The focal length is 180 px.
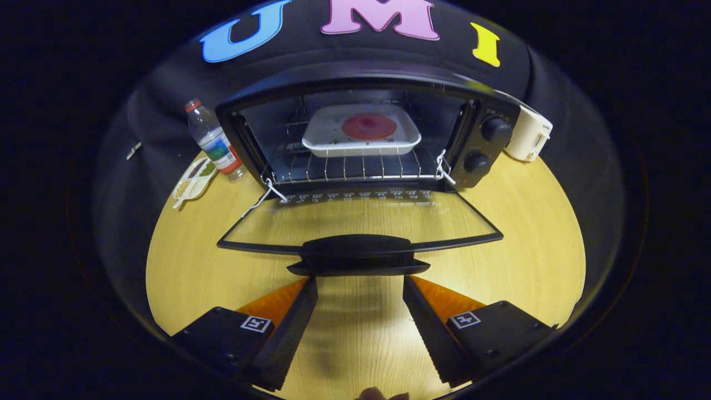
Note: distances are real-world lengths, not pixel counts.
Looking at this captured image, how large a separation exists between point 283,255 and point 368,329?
150 mm

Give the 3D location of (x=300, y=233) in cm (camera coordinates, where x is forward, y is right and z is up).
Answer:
(23.6, -8.2, -4.0)

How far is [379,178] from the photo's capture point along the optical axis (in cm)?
23.8

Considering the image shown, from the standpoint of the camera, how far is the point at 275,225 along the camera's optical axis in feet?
0.804

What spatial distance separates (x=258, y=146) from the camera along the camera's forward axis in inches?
7.63

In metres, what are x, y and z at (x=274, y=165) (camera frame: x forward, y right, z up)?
(0.239, -0.127, 0.070)

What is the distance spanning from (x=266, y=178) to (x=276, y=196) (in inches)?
1.82

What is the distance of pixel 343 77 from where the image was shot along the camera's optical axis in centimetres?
11.2

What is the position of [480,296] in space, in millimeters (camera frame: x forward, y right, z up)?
(161, 147, -125)

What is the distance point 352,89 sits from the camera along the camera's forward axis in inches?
4.83

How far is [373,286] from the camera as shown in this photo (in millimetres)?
191

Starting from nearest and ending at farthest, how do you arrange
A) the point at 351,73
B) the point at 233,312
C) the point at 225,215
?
the point at 233,312
the point at 351,73
the point at 225,215

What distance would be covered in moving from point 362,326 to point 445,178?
236 millimetres

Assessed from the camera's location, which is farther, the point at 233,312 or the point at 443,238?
the point at 443,238

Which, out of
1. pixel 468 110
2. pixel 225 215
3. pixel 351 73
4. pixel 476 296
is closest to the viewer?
pixel 351 73

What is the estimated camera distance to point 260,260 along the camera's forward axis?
0.215 metres

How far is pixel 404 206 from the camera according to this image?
0.245 meters

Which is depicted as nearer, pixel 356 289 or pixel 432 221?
pixel 356 289

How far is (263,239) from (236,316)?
0.183m

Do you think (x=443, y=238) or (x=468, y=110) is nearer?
(x=468, y=110)

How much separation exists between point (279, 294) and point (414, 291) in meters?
0.099

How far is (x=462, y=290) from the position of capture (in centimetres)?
17.2

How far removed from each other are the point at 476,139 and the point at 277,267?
0.302 m
